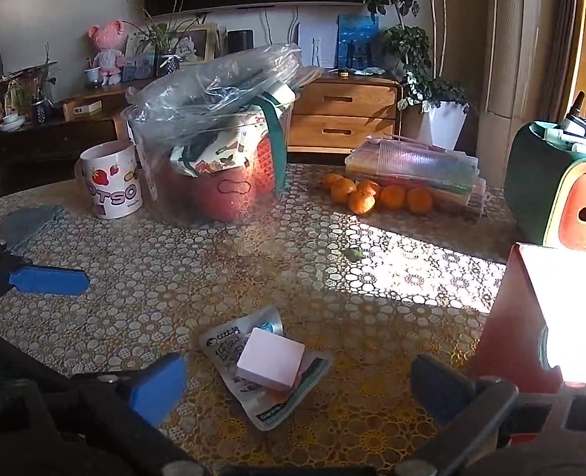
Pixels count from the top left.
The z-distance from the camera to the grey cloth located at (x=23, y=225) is 1.7 feet.
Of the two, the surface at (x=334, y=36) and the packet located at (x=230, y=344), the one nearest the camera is the packet located at (x=230, y=344).
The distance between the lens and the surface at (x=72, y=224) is 1.7 feet.
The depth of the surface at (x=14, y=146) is 6.3 feet.
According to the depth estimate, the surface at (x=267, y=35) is 6.0 feet from the camera.
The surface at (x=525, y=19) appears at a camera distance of 4.0 feet.
